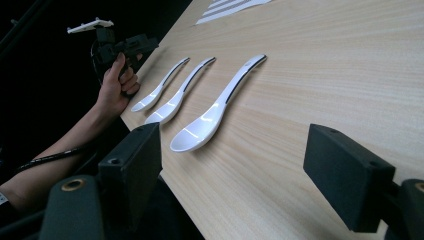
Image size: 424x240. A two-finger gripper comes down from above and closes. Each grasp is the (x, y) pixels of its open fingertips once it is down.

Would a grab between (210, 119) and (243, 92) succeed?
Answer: No

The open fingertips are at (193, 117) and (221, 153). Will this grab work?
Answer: Yes

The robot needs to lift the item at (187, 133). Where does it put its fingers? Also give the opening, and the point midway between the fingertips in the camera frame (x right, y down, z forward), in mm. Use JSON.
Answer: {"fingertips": [[198, 115], [229, 138]], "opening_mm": 69, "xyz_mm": [0, 6, 217]}

